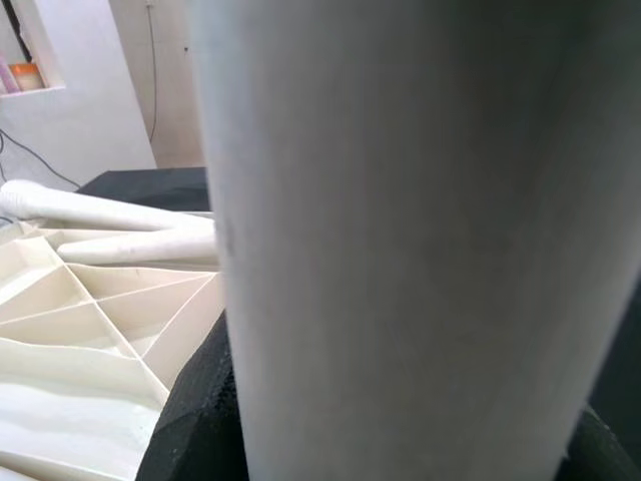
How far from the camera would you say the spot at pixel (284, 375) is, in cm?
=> around 5.9 centimetres
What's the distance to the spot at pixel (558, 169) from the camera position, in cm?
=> around 4.5 centimetres
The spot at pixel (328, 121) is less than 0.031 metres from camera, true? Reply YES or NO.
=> NO
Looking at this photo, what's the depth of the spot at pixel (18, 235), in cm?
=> around 49.2 centimetres
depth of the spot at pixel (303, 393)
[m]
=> around 0.059 metres
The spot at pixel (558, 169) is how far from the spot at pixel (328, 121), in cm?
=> around 2.6 centimetres
